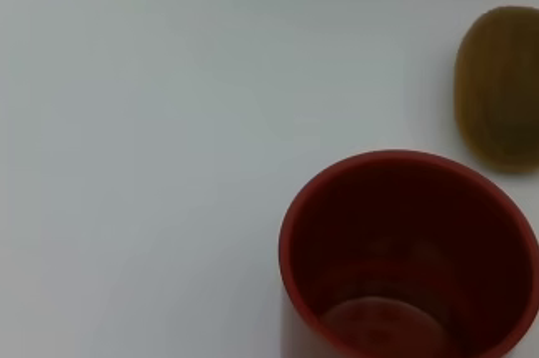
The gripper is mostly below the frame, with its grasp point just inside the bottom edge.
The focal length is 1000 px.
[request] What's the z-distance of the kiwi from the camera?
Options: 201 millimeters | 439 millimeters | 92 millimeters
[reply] 439 millimeters
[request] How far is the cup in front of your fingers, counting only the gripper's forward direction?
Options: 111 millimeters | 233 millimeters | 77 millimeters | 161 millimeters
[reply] 233 millimeters
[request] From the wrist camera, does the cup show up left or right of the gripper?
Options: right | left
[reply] right
